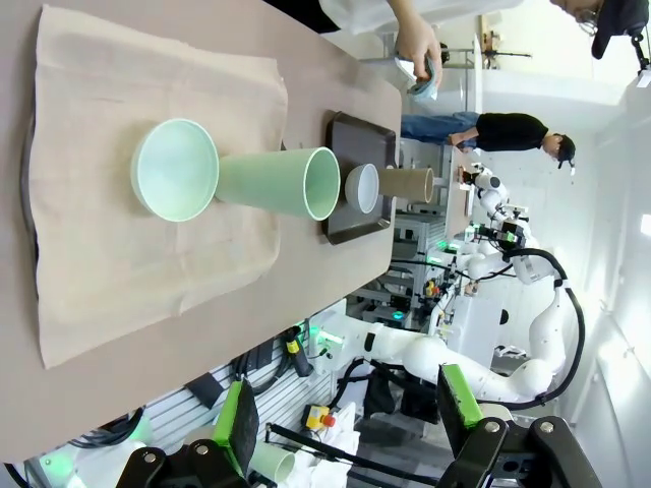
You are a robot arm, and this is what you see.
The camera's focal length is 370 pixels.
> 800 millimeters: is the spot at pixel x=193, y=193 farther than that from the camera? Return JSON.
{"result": false}
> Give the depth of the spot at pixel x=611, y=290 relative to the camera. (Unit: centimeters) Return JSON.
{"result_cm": 374.9}
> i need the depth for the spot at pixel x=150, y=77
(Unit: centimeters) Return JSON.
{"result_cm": 38.4}
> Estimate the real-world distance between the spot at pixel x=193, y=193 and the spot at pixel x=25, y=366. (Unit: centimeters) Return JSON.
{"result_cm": 29.8}
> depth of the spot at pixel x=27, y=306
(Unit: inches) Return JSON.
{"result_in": 11.7}
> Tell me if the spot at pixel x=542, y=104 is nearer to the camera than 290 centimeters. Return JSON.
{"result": false}
